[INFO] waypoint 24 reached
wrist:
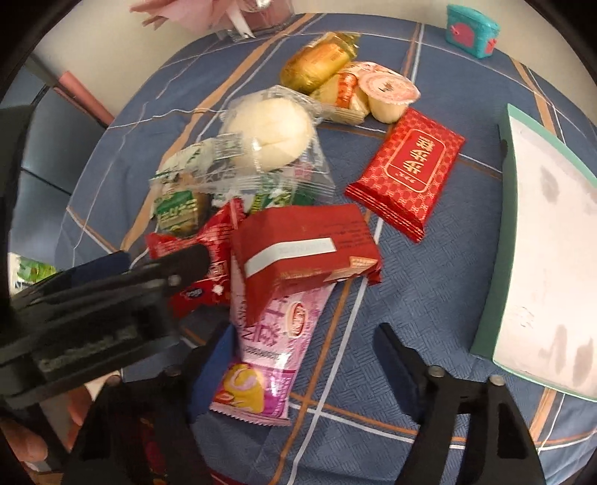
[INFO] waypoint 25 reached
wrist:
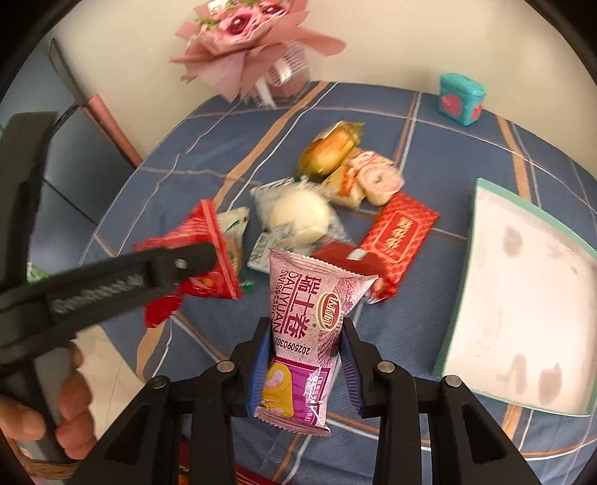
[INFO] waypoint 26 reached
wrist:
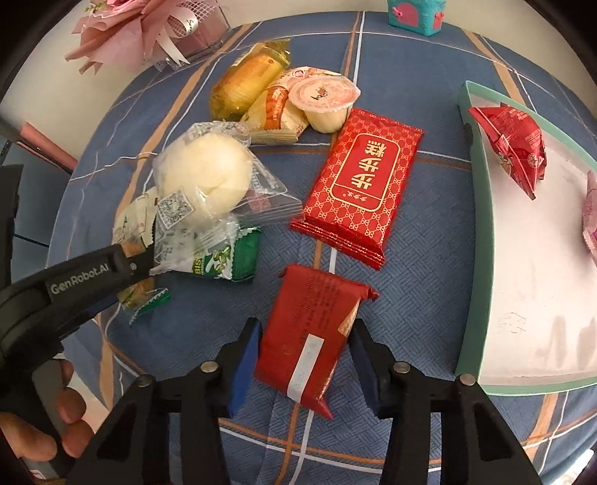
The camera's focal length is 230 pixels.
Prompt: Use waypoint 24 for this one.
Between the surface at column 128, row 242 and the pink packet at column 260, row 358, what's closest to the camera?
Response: The pink packet at column 260, row 358 is nearer.

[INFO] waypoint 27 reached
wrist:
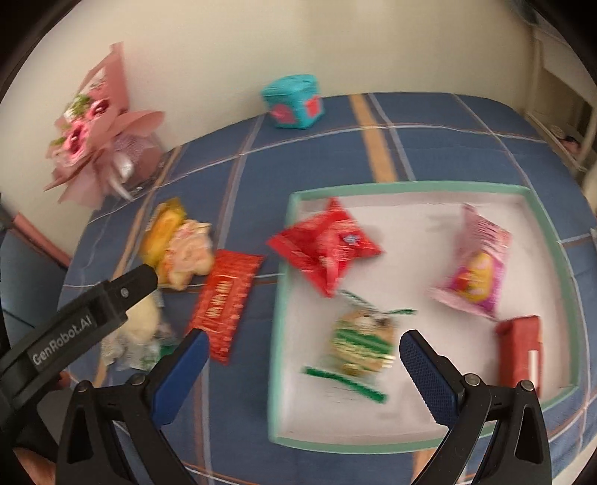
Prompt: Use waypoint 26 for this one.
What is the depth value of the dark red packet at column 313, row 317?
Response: Its depth is about 10.8 cm.

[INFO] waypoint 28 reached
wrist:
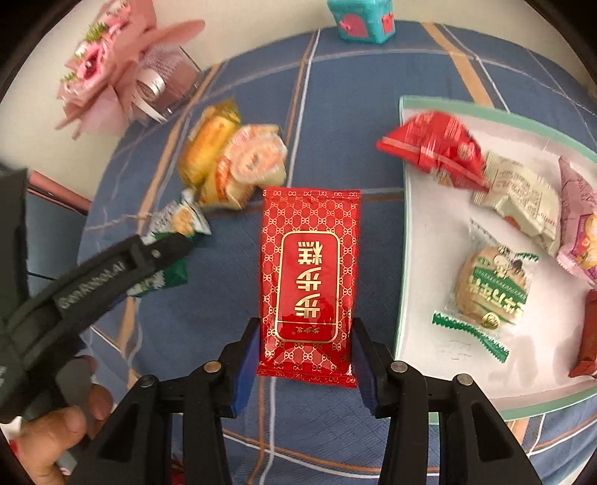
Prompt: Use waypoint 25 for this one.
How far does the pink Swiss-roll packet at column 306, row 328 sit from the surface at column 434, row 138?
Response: About 35.2 cm, straight-line.

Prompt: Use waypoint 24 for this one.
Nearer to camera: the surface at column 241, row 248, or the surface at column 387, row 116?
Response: Going with the surface at column 241, row 248.

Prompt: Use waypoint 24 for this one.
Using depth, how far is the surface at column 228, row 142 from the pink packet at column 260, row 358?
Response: roughly 11.6 cm

